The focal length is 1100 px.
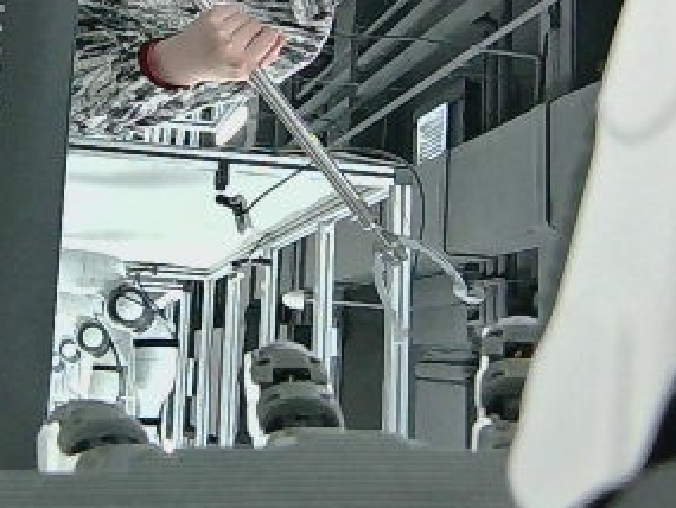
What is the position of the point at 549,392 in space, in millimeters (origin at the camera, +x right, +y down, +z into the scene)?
(18, 12, 99)

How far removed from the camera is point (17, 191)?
0.590m

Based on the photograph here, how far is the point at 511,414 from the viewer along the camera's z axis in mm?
263

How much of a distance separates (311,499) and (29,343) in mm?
511

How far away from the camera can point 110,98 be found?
147.4cm

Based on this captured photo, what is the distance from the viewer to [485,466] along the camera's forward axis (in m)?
0.121

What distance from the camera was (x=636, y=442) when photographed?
0.091m

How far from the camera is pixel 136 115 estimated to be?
150.7 centimetres

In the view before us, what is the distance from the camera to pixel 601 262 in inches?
3.83

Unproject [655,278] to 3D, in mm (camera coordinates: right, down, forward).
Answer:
(25, 2, 93)

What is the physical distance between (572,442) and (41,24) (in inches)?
21.63

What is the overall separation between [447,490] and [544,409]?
0.068 ft

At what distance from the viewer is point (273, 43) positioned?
1.341 m

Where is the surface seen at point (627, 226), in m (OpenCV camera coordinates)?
(0.024, -0.002, 0.096)

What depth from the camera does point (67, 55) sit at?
23.69 inches

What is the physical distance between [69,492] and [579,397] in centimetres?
4.9
